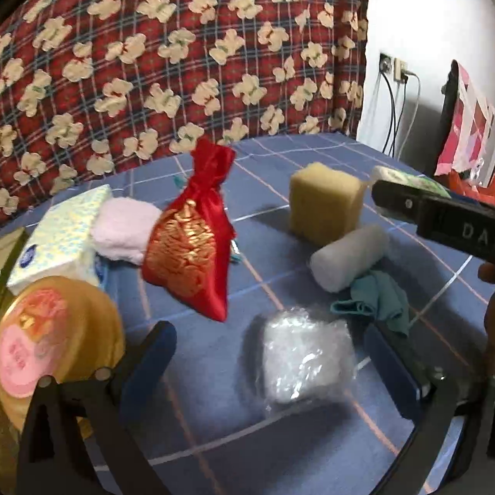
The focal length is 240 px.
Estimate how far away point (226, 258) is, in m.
0.151
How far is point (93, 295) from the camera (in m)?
0.111
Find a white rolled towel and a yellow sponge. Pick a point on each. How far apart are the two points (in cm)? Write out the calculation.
White rolled towel: pixel (348, 259), depth ~ 16.3 cm
Yellow sponge: pixel (323, 203), depth ~ 18.6 cm
Difference in the image plane ~ 4.7 cm
Depth difference = 18.6 - 16.3 = 2.3 cm
Total distance = sqrt(difference in the image plane**2 + depth difference**2) = sqrt(4.7**2 + 2.3**2) = 5.2 cm
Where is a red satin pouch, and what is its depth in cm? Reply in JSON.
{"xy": [189, 240], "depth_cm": 13.9}
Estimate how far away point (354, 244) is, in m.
0.170
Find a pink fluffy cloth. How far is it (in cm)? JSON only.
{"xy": [124, 230], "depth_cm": 16.3}
